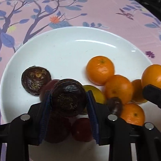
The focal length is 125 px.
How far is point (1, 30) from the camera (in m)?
0.26
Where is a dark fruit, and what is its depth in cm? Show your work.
Pixel: (69, 100)
Edges: (52, 98), (86, 97)
Apparent size = sqrt((86 - 52)**2 + (98 - 97)**2) = 34 px
Real size ~ 3.0 cm
Distance from the camera = focal length * real size / apparent size = 125 * 3.0 / 34 = 11.0 cm
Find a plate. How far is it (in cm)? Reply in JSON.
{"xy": [110, 44], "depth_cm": 24.5}
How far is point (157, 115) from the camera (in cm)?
14.2
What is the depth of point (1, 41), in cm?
24.2
